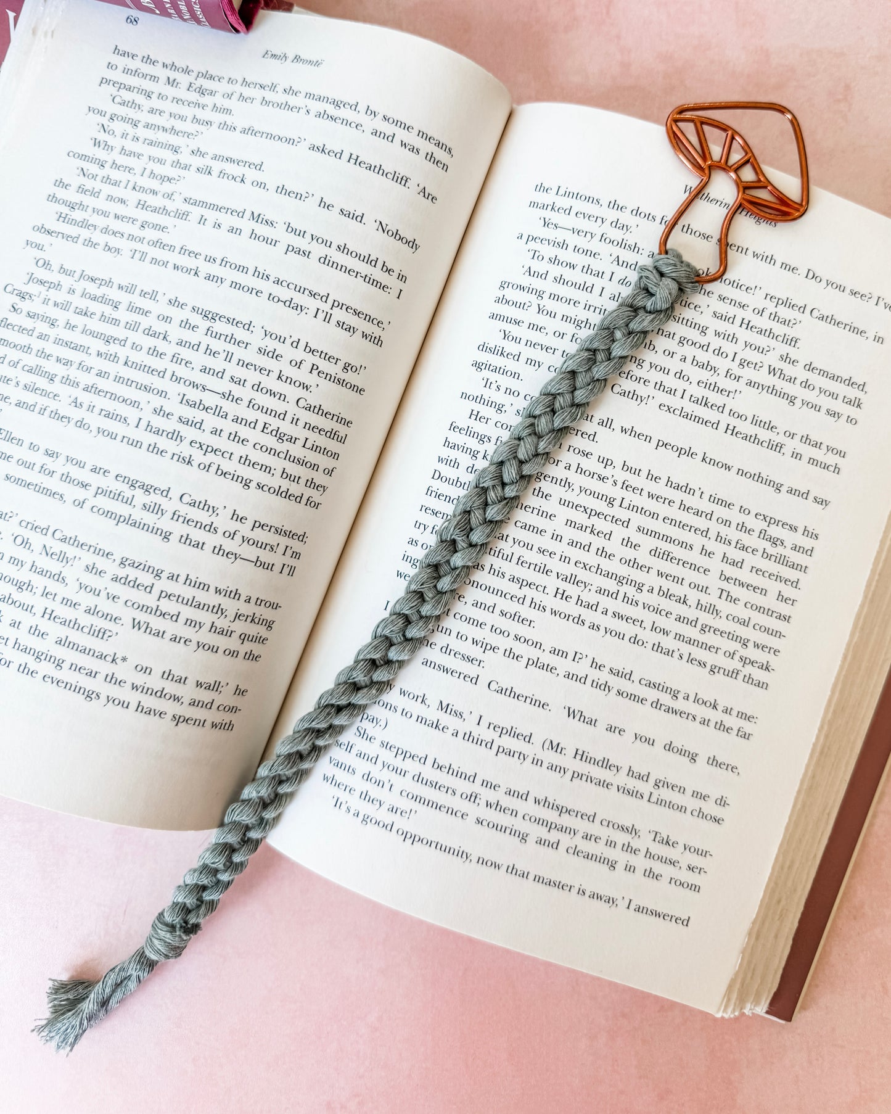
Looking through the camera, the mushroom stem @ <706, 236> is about 0.222 m away.
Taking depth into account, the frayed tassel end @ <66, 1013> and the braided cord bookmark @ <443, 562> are 0.148 m apart.
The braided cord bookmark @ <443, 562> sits 0.215 m from the camera.
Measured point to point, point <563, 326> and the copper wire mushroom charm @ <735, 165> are 0.054 m apart.
